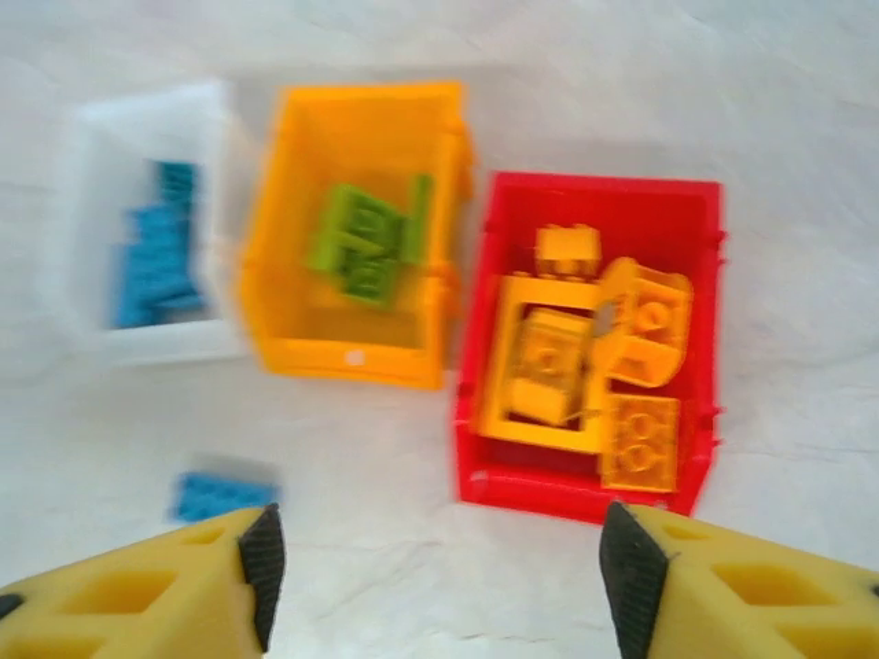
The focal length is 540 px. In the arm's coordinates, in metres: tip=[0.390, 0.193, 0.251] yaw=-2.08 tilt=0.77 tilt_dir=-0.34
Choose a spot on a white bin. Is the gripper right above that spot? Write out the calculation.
White bin: at (117, 136)
Going straight down, the gripper lands at: (503, 510)
Offset right in the picture ≈ -0.268 m
Offset up in the picture ≈ 0.262 m
Picture right, in the arm's axes = (cos(yaw), sin(yaw)) = (cos(-2.08), sin(-2.08)) = (-0.487, -0.873)
Picture up, in the arm's axes = (-sin(yaw), cos(yaw)) = (0.873, -0.487)
Move = offset right × picture right + offset up × picture up = -0.268 × (-0.487, -0.873) + 0.262 × (0.873, -0.487) = (0.359, 0.106) m
Target = tip + move = (0.390, 0.193) + (0.359, 0.106) = (0.749, 0.299) m
Distance to move = √(0.359² + 0.106²) = 0.374 m
Lined up (within 0.02 m)? 0.374 ≥ 0.02, so no
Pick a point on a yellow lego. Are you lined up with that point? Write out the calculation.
Yellow lego: at (639, 456)
Going straight down, the gripper lands at: (503, 510)
Offset right in the picture ≈ 0.071 m
Offset up in the picture ≈ 0.026 m
Picture right, in the arm's axes = (cos(yaw), sin(yaw)) = (cos(-2.08), sin(-2.08)) = (-0.487, -0.873)
Picture up, in the arm's axes = (-sin(yaw), cos(yaw)) = (0.873, -0.487)
Move = offset right × picture right + offset up × picture up = 0.071 × (-0.487, -0.873) + 0.026 × (0.873, -0.487) = (-0.012, -0.075) m
Target = tip + move = (0.390, 0.193) + (-0.012, -0.075) = (0.378, 0.118) m
Distance to move = √((-0.012)² + (-0.075)²) = 0.076 m
Lined up (within 0.02 m)? 0.076 ≥ 0.02, so no
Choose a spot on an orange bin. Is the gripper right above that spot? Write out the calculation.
Orange bin: at (377, 136)
Going straight down, the gripper lands at: (503, 510)
Offset right in the picture ≈ -0.073 m
Offset up in the picture ≈ 0.239 m
Picture right, in the arm's axes = (cos(yaw), sin(yaw)) = (cos(-2.08), sin(-2.08)) = (-0.487, -0.873)
Picture up, in the arm's axes = (-sin(yaw), cos(yaw)) = (0.873, -0.487)
Move = offset right × picture right + offset up × picture up = -0.073 × (-0.487, -0.873) + 0.239 × (0.873, -0.487) = (0.244, -0.053) m
Target = tip + move = (0.390, 0.193) + (0.244, -0.053) = (0.634, 0.140) m
Distance to move = √(0.244² + (-0.053)²) = 0.250 m
Lined up (within 0.02 m)? 0.250 ≥ 0.02, so no
